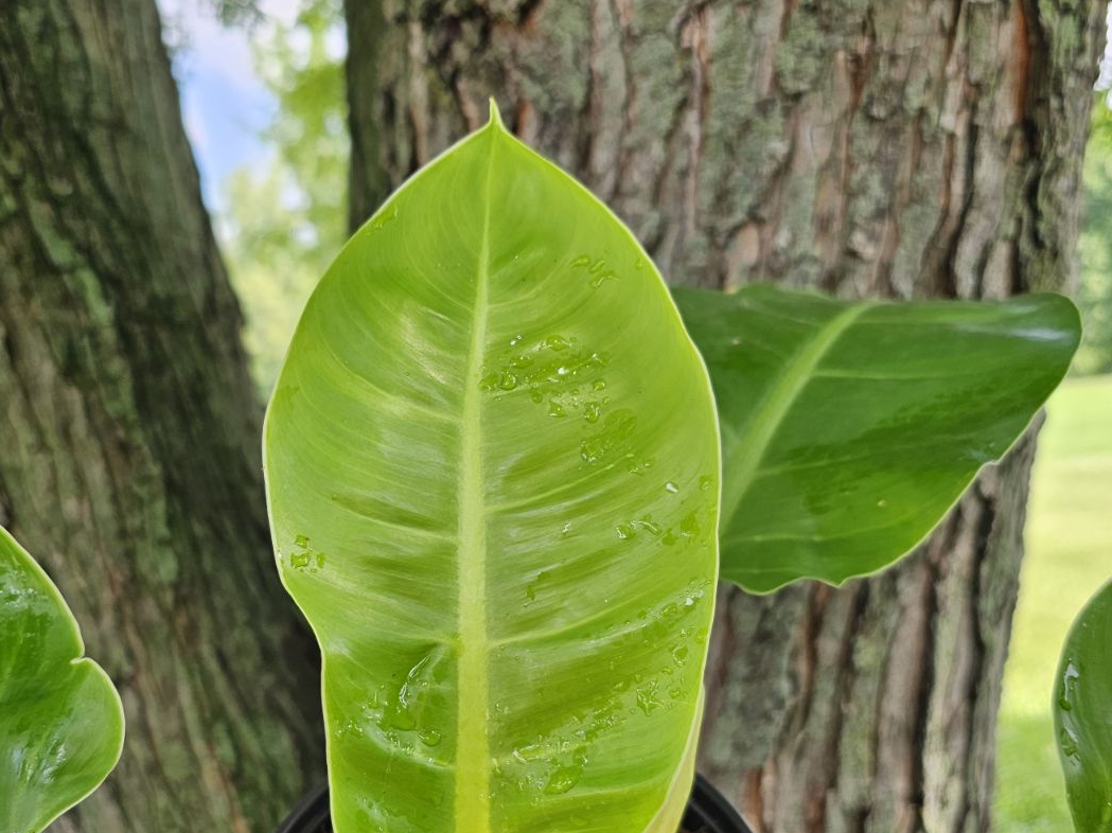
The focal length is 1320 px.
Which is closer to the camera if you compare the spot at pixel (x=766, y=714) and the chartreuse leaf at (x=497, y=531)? The chartreuse leaf at (x=497, y=531)
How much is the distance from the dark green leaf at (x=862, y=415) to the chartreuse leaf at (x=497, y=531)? 19.7 centimeters
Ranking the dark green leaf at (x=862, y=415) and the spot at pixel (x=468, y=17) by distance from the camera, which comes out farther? The spot at pixel (x=468, y=17)
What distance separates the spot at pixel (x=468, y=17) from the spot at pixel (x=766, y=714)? 31.2 centimeters
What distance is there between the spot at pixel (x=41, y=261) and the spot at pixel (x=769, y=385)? 28.7 centimeters
